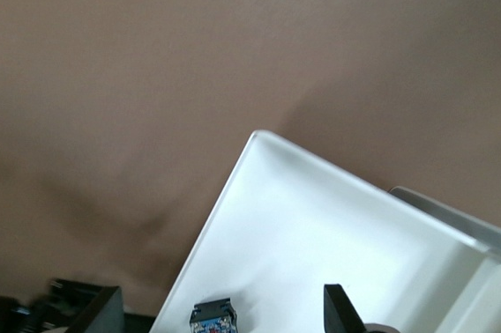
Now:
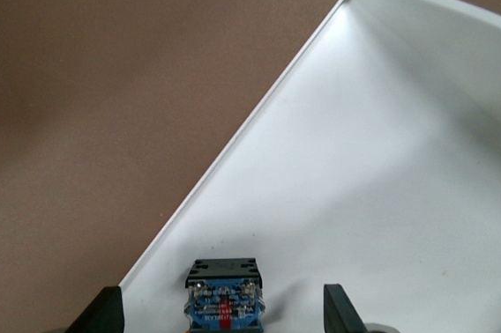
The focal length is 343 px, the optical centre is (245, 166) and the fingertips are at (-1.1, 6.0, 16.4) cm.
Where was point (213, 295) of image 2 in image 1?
[205, 329]
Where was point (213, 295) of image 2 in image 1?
[205, 329]
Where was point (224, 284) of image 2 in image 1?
[210, 322]
